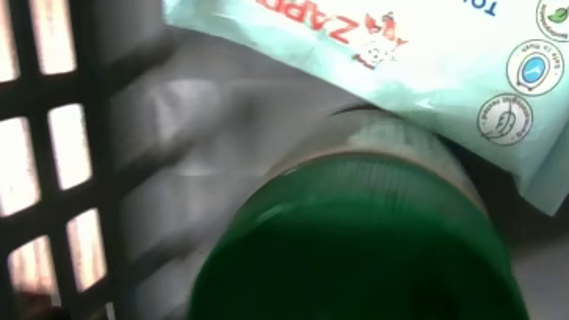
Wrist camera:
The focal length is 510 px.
### Give the depth of the spot at pixel (x=61, y=141) relative to the camera. Give it in mm. Number only.
157

### Depth estimate for the spot at pixel (x=508, y=272), please. Give it in mm. Number only.
87

### How much distance separates the camera from the spot at pixel (x=471, y=168)? Give it in mm. Number only.
161

### I wonder if the spot at pixel (x=358, y=152) is further away from the camera than the spot at pixel (x=171, y=113). Reply YES or NO.
NO.

### is the spot at pixel (x=472, y=176) more distant from the lens than the spot at pixel (x=381, y=181)
Reply YES or NO.
YES.

### Taking depth into account, what's the distance between the spot at pixel (x=471, y=168) and the spot at pixel (x=508, y=272)? Give it in mm. Number only.
78

### So how far is the spot at pixel (x=358, y=152) from the spot at pixel (x=171, y=113)? Give it in mm. Number only.
91

### Could you work out the distance between the spot at pixel (x=381, y=181) and the spot at pixel (x=61, y=141)? Give it in mm. Number only.
107

